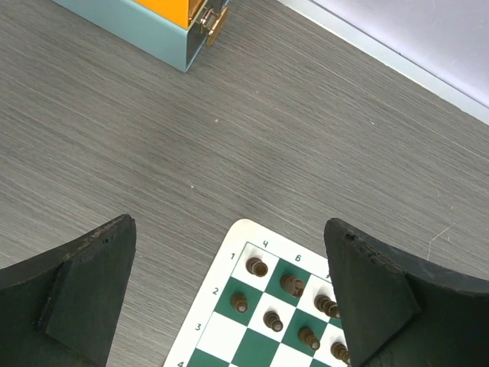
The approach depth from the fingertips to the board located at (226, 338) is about 0.9 centimetres.
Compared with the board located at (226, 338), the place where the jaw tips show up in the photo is higher.
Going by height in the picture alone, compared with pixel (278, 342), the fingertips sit higher.
